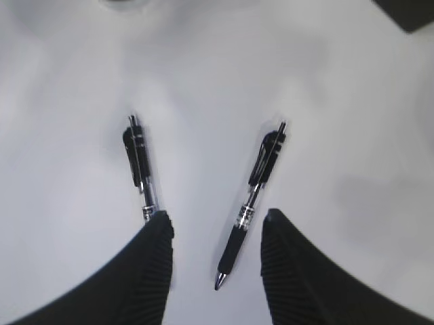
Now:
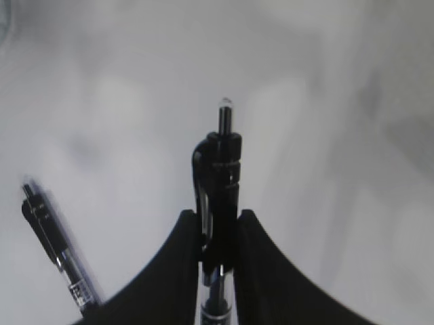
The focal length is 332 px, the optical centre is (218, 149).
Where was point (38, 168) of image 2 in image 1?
[145, 105]
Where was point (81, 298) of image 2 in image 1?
hidden
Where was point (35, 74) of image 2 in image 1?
[166, 28]
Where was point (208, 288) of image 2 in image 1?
moved
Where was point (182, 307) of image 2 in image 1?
on the gripper
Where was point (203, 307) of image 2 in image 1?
moved
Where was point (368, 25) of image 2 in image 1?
out of view
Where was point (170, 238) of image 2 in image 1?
on the gripper
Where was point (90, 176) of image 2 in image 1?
[185, 122]
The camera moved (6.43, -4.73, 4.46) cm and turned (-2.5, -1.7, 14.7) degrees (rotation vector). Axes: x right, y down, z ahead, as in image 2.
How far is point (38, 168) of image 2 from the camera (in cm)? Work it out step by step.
In image 1: (145, 105)
Lens distortion: small
Without the rotation = (145, 105) rotated by (2.5, 1.7, -14.7) degrees = (144, 109)
Shift in x = 144 - 38 = 106 px
Pixels from centre = 144 - 218 = -74 px
Depth = (focal length · move right - pixels from centre · move ahead) / shift = (332 · 6.43 - (-74) · 4.46) / 106 = (2134.76 - (-330.04)) / 106 = 2464.8 / 106 = 23.3 cm
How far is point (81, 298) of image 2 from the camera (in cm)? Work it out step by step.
In image 1: hidden, so can't triangulate
Estimated depth ≈ 23.5 cm
